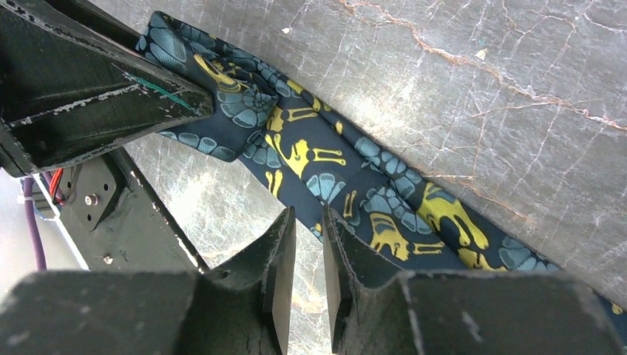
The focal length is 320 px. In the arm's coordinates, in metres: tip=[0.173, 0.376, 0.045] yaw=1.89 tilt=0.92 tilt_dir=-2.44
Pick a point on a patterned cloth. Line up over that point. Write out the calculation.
Patterned cloth: pixel (273, 129)
Spot straight below the gripper: (337, 204)
Error right in the picture ~ -0.035 m
Error up in the picture ~ 0.043 m
Picture right, in the arm's axes = (cos(yaw), sin(yaw)) = (cos(1.89), sin(1.89)) = (-0.314, 0.949)
Picture up, in the arm's axes = (-sin(yaw), cos(yaw)) = (-0.949, -0.314)
Move = error right * picture right + error up * picture up = -0.035 * (-0.314, 0.949) + 0.043 * (-0.949, -0.314) = (-0.030, -0.047) m
Target = tip + move = (0.173, 0.376) + (-0.030, -0.047) = (0.143, 0.329) m
Distance to move = sqrt((-0.030)**2 + (-0.047)**2) = 0.056 m
Lined up before the move (within 0.02 m)? 0.056 >= 0.02, so no
